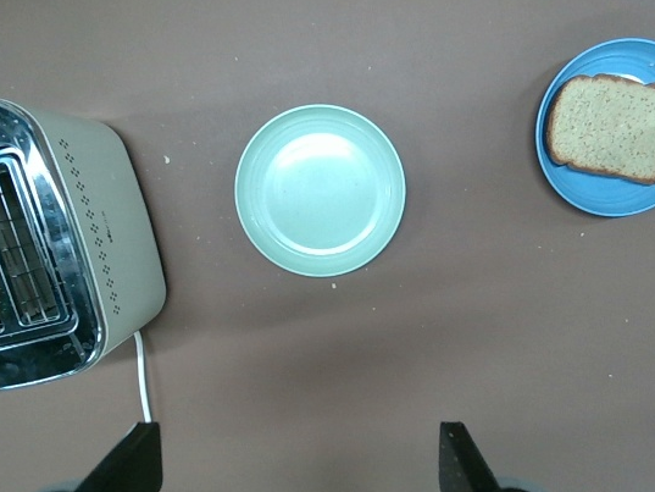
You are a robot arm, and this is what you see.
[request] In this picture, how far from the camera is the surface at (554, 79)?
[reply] About 21.7 in.
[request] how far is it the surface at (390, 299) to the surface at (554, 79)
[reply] About 12.8 in.
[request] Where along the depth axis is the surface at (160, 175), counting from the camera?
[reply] About 22.6 in.
